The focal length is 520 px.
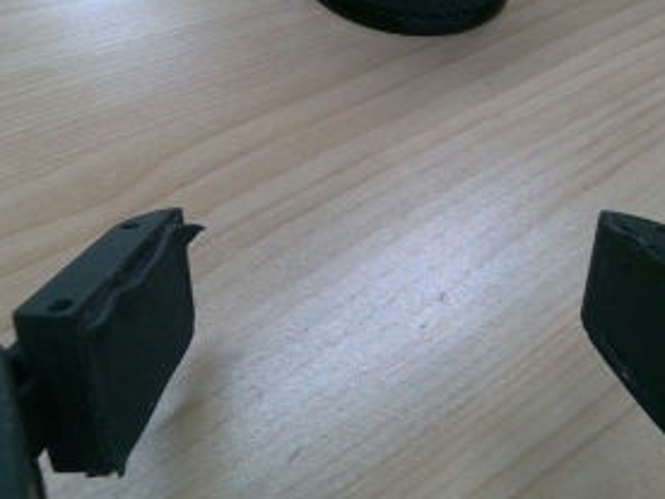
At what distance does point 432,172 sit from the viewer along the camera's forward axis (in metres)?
0.151

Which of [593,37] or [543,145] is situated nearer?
[543,145]

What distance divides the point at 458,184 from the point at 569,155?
3.9 cm

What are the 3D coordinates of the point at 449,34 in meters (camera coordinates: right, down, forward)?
(0.042, -0.077, 0.186)

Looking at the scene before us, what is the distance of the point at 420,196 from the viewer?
14.6 centimetres

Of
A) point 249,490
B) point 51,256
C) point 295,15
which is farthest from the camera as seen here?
point 295,15

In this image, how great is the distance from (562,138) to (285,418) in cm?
12.0

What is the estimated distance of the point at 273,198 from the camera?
14.3 cm

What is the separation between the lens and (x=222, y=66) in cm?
17.0

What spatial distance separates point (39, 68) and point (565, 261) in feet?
0.544

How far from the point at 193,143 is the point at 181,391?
72 mm

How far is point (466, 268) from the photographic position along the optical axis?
0.441ft

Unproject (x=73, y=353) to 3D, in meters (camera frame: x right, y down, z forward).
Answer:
(-0.033, 0.013, 0.068)

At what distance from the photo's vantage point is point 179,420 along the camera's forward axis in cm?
11.1

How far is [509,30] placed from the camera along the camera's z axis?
190 mm

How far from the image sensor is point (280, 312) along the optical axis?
0.126 meters

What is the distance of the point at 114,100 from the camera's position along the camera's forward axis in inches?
6.26

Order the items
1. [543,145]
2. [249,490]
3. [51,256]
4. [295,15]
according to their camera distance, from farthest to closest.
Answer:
[295,15] > [543,145] > [51,256] > [249,490]

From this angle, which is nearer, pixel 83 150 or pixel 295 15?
pixel 83 150

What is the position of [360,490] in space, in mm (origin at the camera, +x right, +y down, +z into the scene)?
(6, 49, 106)

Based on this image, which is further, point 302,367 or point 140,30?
point 140,30

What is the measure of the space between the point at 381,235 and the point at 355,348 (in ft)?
0.107

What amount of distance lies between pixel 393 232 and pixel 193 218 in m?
0.053
